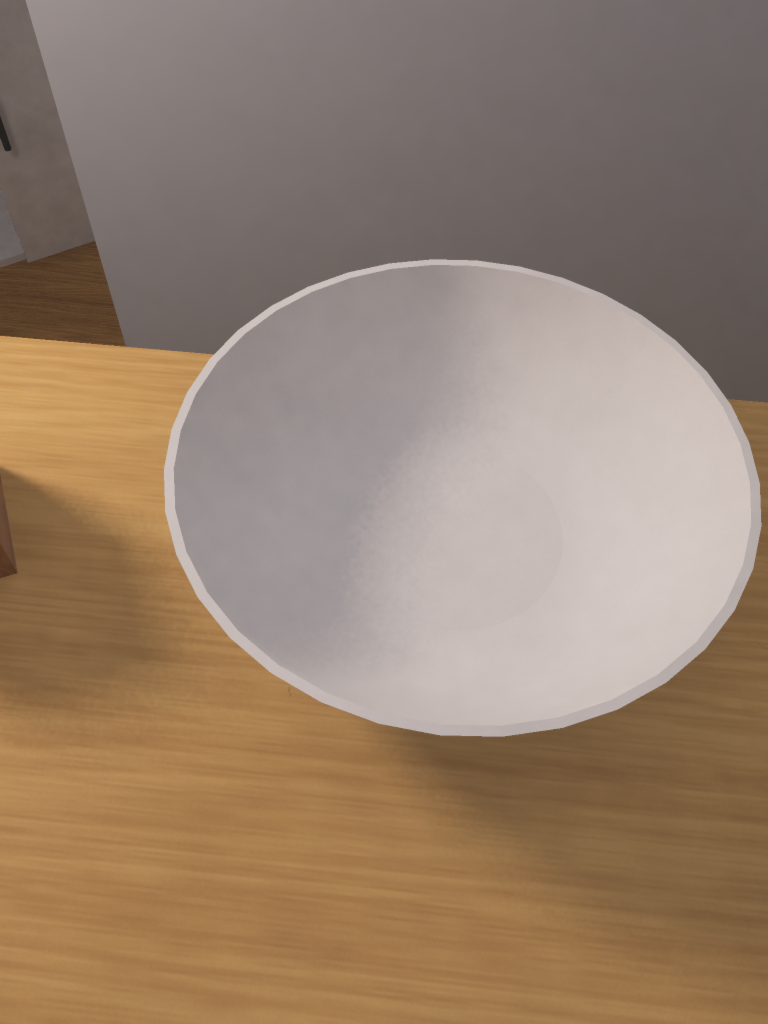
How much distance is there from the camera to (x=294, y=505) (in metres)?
0.34

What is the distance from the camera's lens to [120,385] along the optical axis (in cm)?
37.8

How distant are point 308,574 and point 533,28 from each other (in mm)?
466

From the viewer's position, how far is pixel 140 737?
0.29m

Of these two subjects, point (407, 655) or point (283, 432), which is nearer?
point (407, 655)

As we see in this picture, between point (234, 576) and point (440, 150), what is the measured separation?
0.50m

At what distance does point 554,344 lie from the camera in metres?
0.35

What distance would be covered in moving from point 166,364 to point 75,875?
0.650ft

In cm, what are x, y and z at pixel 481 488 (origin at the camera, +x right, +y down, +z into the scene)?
(3.5, -0.9, 34.6)

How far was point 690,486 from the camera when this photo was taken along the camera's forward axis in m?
0.32

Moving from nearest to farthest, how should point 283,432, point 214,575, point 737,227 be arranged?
point 214,575
point 283,432
point 737,227

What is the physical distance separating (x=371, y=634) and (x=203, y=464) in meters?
0.08

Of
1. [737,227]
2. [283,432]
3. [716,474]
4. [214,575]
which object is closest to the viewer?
[214,575]

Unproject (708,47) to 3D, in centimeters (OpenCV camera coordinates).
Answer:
(21.0, -30.1, 62.0)

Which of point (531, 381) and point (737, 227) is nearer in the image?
point (531, 381)

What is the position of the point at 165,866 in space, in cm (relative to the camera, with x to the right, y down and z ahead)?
(-6.2, 10.1, 27.3)

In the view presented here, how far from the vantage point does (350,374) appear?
0.36 meters

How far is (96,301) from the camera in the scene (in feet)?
5.47

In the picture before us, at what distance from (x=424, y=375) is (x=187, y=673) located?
14.2cm

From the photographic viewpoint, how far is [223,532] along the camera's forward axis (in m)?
0.31

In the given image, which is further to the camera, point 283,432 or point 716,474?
point 283,432

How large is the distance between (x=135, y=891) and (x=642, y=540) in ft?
0.63

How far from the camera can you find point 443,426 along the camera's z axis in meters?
0.36
